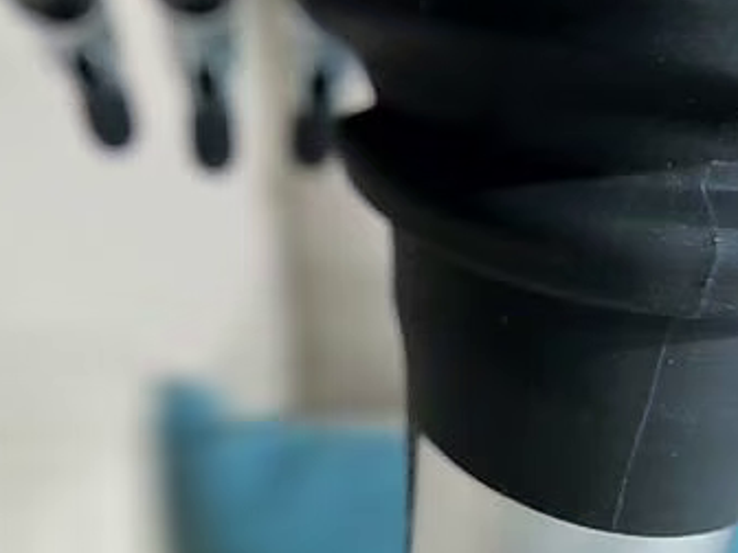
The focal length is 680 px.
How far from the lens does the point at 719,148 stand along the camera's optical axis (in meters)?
0.072

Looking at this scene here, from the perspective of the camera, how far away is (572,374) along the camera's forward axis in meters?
0.085

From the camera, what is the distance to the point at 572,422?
8.8cm

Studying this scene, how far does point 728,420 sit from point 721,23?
0.048m

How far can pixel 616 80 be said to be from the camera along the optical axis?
6.7cm

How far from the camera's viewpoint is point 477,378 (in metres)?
0.091

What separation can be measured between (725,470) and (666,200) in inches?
1.55

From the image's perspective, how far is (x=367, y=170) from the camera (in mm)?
83

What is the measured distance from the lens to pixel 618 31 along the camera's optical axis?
6.4 centimetres

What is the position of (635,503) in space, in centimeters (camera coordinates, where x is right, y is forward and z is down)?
(3.3, 9.1, 2.9)

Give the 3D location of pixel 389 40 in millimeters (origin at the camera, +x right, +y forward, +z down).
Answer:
(2, 75, -25)

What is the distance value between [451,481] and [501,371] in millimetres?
21

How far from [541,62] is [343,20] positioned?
0.078 ft

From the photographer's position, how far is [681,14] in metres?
0.064

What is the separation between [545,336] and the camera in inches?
3.33

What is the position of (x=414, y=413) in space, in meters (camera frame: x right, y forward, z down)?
(0.006, 0.102, 0.020)

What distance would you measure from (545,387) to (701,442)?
20 mm

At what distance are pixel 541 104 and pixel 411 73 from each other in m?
0.014
